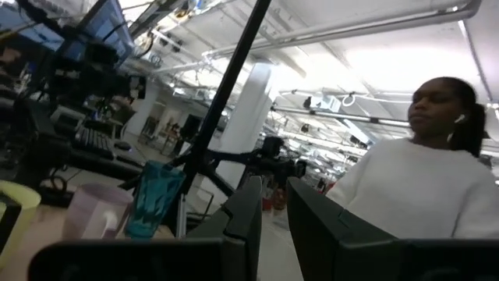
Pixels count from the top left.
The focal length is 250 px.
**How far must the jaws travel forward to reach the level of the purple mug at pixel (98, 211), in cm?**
About 23.1 centimeters.

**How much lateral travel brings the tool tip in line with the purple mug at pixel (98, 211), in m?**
0.248 meters left.

